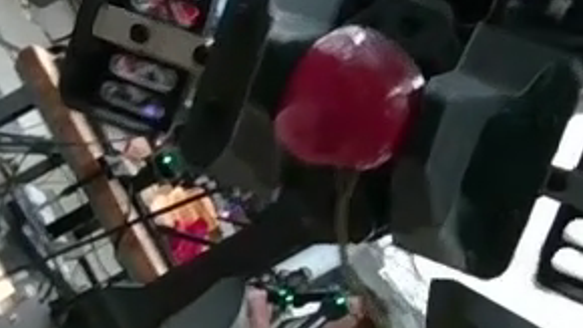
**What depth does the camera see the point at x=413, y=107 at, in cm?**
10.9

**depth from camera for the point at x=173, y=21
Use cm.**
18.5

**What's the depth to the point at x=393, y=121, in cm?**
10.6

**Can you see whether the point at x=316, y=97 or the point at x=573, y=13 is farther from the camera?**
point at x=573, y=13

**How far is the point at x=125, y=188 from me, looking through this camera, in cm?**
184.1

**Give me the depth of the point at x=485, y=322. Use cm.**
8.5

**Tell me how far it is between the point at x=413, y=107 and the point at x=393, y=121. Use cm.**
0.6

